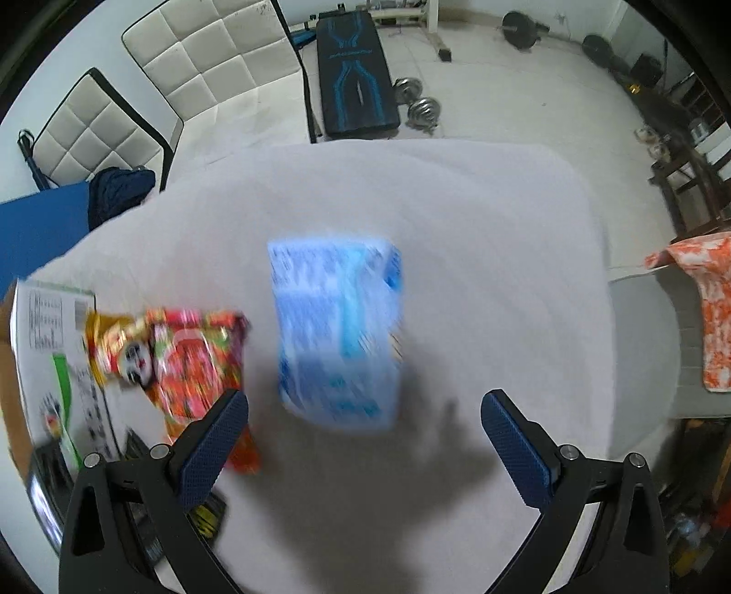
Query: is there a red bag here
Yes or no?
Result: Yes.
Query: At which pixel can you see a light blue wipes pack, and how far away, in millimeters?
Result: (337, 328), 122 mm
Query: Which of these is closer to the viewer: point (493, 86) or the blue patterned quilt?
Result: I don't see any blue patterned quilt in this image.
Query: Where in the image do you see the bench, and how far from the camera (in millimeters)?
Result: (356, 77), 852 mm
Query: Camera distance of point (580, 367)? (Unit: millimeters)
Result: Around 136 mm.
